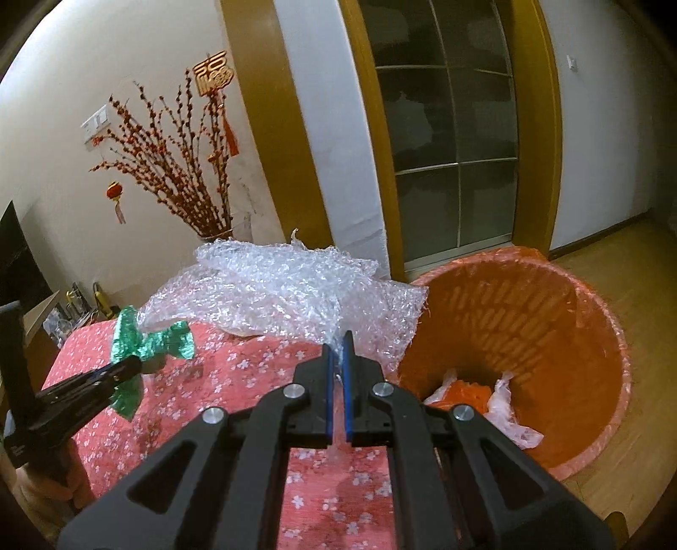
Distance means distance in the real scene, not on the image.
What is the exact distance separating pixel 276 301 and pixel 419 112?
1.201m

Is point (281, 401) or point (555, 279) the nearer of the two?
point (281, 401)

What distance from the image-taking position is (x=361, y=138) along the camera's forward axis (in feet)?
2.472

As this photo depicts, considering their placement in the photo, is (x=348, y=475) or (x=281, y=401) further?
(x=348, y=475)

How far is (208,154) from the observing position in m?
0.658

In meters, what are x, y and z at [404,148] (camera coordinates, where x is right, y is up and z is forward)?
(0.310, 0.590, 1.067)

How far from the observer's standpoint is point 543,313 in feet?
0.897

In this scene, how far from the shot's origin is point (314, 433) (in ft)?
0.209

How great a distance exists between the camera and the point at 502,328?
13.03 inches

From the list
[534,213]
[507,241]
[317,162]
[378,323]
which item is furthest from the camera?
[507,241]

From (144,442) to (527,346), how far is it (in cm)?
52.0

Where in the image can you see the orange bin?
(592, 321)

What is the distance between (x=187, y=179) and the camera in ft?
1.532

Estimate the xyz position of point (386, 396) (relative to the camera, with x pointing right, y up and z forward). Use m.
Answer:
(0.016, -0.038, 0.075)

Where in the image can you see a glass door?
[449, 148]

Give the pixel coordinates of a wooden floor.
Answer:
[634,465]

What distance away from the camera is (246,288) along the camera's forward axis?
144 mm

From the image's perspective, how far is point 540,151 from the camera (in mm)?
921

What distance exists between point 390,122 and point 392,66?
0.913 feet

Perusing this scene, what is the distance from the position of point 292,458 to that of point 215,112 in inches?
19.53
